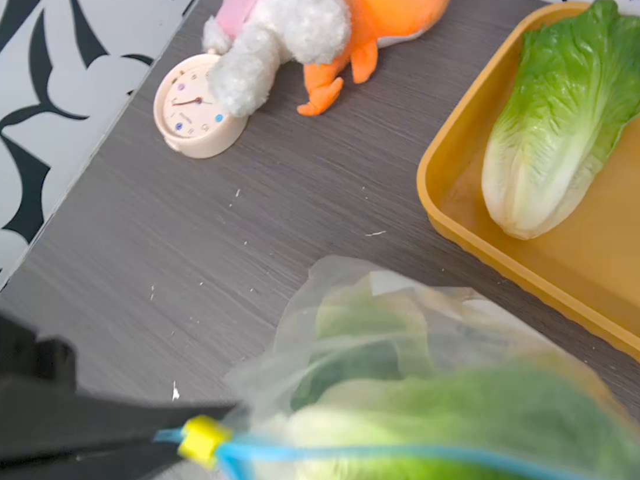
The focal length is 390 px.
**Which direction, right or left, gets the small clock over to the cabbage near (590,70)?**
Right.

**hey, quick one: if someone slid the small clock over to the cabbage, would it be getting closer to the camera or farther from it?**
Closer.

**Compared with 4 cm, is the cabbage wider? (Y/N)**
Y.

